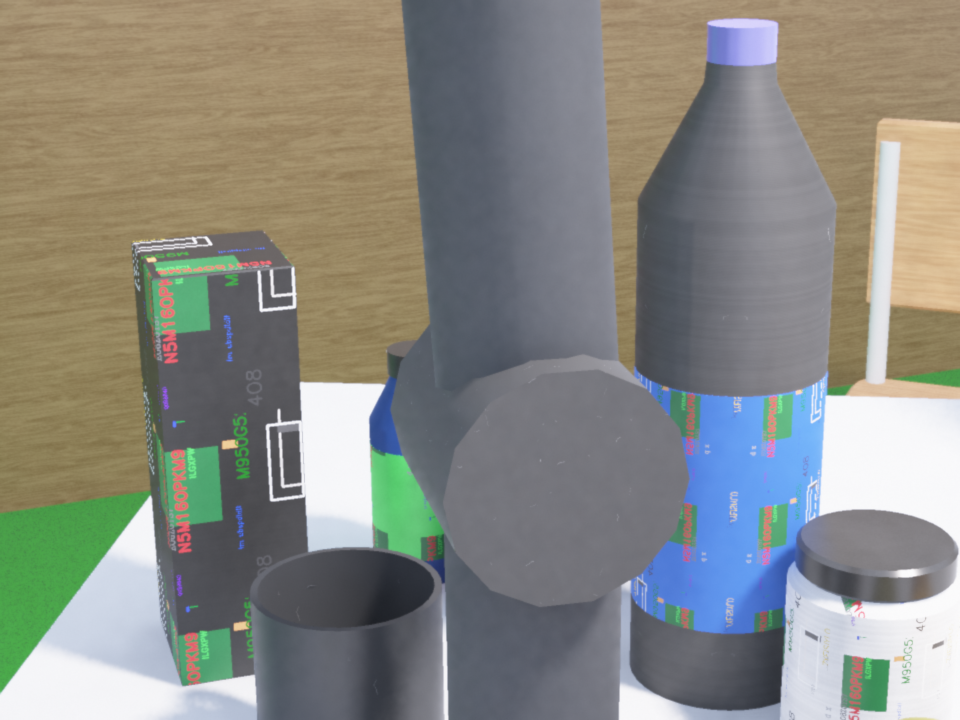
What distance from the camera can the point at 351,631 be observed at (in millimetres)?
669

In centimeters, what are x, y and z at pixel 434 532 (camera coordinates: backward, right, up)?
(-91.5, -2.4, -9.3)

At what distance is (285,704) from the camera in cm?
68.7

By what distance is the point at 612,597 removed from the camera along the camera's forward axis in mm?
578

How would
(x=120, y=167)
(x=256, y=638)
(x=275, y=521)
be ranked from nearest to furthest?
(x=256, y=638) → (x=275, y=521) → (x=120, y=167)

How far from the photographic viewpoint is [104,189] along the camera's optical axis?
124.52 inches

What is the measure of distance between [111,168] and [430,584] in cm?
256.4

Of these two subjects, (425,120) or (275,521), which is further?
(275,521)

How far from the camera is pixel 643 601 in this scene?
80.4 centimetres

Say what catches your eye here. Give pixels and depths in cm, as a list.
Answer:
- mug [348, 658]: 67.2 cm
- jar [871, 619]: 71.1 cm

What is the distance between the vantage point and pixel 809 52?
3.62m

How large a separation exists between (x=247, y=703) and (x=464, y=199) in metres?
0.37

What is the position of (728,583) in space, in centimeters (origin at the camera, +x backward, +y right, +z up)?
(-77.4, 11.3, -10.1)

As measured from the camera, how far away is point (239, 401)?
78.7cm

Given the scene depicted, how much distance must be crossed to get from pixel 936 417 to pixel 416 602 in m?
0.55

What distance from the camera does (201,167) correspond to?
321.8 centimetres

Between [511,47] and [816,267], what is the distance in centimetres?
28.0
